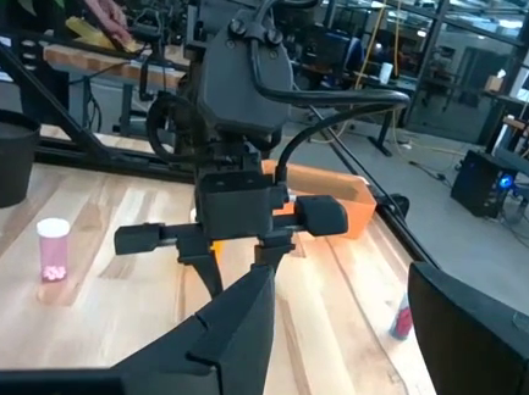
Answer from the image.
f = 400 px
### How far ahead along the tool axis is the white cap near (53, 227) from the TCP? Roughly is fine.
10 inches

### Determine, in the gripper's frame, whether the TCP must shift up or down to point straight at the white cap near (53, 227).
down

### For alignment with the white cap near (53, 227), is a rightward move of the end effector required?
no

